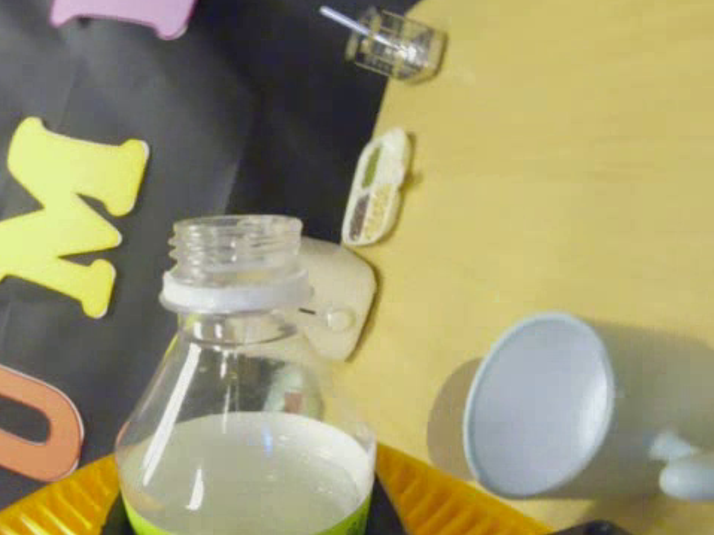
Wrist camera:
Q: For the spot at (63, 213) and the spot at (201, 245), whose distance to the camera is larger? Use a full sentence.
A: Between the spot at (63, 213) and the spot at (201, 245), the object deeper in the scene is the spot at (63, 213).
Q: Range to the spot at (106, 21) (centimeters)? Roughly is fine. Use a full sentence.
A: The distance between the lens and the spot at (106, 21) is 67cm.
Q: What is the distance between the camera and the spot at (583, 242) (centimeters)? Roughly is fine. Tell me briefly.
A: From the lens, the spot at (583, 242) is about 28cm away.
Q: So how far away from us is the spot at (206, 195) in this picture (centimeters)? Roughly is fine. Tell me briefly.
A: From the lens, the spot at (206, 195) is about 76cm away.
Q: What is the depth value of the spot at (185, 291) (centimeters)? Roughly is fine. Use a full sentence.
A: From the viewpoint of this photo, the spot at (185, 291) is 10cm away.
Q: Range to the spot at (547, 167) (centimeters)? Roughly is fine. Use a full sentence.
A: Judging by eye, the spot at (547, 167) is 34cm from the camera.
